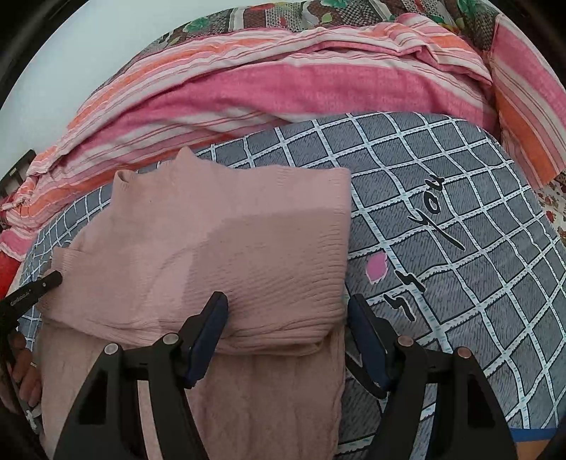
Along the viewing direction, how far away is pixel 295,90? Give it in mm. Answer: Its depth is about 219 millimeters.
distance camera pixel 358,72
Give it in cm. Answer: Estimated at 19.9 centimeters.
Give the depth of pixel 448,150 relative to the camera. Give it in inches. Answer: Its depth is about 7.1 inches.
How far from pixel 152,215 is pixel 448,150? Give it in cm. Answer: That's roughly 33.5 centimeters.
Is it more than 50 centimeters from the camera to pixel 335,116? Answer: No.
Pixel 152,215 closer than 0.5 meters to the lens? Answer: Yes.
